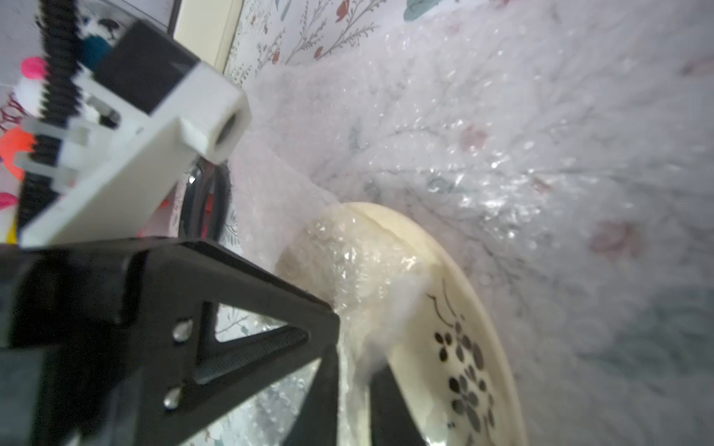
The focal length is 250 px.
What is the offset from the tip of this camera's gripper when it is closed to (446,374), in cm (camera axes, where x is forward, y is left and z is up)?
(0.2, -3.5, -0.6)

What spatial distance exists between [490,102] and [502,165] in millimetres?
26

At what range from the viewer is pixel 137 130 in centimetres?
9.0

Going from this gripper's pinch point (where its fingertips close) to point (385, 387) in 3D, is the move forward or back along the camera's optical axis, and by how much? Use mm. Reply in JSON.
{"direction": "back", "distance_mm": 23}

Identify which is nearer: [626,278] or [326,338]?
[626,278]

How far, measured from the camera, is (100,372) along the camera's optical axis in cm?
7.1

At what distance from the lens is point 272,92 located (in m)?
0.258

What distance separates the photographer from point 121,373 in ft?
0.233

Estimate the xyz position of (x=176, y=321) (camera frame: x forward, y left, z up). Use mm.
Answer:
(79, 56, -30)

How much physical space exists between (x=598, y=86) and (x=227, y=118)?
0.132m

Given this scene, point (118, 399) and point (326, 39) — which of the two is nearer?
point (118, 399)

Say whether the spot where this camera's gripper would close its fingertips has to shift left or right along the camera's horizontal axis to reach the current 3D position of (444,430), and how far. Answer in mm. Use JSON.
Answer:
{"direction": "right", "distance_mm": 34}

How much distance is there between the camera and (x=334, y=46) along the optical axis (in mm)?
191

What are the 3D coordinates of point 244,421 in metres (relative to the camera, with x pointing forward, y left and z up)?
(0.199, 0.088, -0.151)

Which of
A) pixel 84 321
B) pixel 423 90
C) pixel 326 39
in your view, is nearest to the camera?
pixel 84 321

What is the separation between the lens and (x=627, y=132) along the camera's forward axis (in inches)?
2.91

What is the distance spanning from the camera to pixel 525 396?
3.19 inches

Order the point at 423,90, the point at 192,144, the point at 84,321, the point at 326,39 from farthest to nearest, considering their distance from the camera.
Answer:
the point at 326,39 > the point at 423,90 > the point at 192,144 > the point at 84,321

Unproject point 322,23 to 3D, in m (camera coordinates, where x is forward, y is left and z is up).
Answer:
(0.208, 0.026, 0.152)

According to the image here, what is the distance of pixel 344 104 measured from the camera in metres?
0.171

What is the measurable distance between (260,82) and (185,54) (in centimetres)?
21.4

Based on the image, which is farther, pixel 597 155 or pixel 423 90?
pixel 423 90

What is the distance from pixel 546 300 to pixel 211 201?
345 millimetres

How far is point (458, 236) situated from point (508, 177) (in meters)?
0.028

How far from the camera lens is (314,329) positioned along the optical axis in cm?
11.4

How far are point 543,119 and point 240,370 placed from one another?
0.466 feet

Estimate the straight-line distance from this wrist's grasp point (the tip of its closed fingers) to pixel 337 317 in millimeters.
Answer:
29
